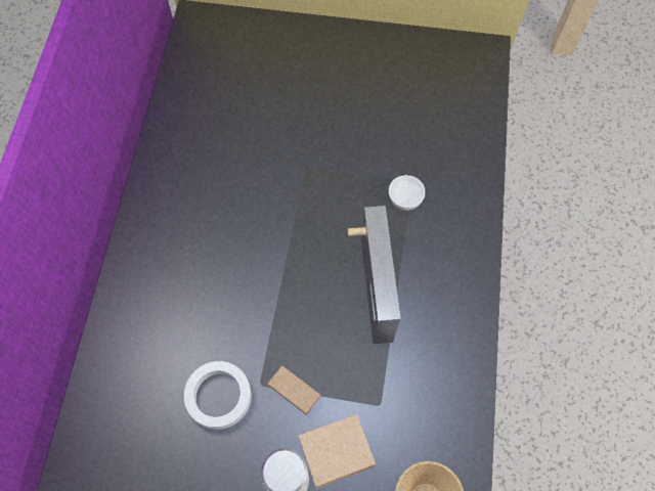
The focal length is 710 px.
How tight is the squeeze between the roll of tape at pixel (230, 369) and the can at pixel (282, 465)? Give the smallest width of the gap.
91 mm

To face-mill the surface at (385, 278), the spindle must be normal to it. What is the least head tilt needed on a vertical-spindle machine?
0°

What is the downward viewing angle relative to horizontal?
66°

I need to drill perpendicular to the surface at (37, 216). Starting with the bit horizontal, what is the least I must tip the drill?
0°

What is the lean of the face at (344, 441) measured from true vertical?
90°

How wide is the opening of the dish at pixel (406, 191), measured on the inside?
62 mm

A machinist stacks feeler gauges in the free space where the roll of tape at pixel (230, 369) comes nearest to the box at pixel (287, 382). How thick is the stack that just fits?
30 mm

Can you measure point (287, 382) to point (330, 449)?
134 mm

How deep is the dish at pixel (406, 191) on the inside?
13 mm

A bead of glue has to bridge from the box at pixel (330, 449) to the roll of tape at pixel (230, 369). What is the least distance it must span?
97 mm

